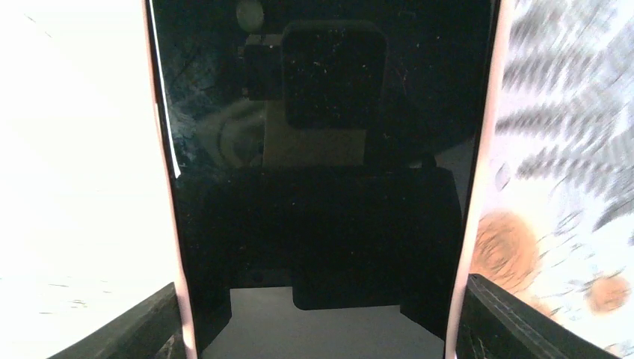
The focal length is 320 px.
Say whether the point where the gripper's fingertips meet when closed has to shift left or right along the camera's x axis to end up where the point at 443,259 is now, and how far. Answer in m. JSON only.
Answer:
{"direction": "right", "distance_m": 0.030}

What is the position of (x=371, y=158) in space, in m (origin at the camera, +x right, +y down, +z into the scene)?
(0.012, -0.005, 0.072)

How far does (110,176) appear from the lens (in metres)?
0.125

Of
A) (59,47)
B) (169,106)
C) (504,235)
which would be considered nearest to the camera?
(169,106)

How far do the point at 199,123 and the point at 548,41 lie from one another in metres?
0.133

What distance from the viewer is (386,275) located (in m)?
0.082

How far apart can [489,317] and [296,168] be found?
5.1 centimetres

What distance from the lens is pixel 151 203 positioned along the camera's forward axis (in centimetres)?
12.8

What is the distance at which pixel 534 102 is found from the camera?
0.126 m

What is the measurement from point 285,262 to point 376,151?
3.5 cm

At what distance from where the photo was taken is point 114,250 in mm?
131

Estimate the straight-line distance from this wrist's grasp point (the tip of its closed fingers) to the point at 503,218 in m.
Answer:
0.088

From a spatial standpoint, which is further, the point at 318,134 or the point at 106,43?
the point at 106,43

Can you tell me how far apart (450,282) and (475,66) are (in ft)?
0.172

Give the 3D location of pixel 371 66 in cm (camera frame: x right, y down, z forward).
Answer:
(1.1, -2.4, 6.6)

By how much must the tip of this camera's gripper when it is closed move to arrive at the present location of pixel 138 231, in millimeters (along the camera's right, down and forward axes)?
(-75, -14, 34)

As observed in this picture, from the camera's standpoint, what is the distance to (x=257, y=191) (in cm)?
7.4

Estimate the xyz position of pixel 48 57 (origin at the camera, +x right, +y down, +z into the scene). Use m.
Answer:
(-0.098, -0.046, 0.116)

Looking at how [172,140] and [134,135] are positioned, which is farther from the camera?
[134,135]

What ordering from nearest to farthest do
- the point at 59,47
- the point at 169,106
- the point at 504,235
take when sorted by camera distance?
the point at 169,106 → the point at 59,47 → the point at 504,235

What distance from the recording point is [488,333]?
64 mm

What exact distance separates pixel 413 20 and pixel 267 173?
4.4 centimetres

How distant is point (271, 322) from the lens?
86 millimetres

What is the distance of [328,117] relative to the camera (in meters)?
0.069

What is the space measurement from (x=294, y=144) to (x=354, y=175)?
0.015 metres

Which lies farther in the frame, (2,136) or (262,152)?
(2,136)

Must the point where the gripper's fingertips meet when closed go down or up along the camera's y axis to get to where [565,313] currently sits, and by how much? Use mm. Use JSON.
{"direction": "down", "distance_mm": 26}
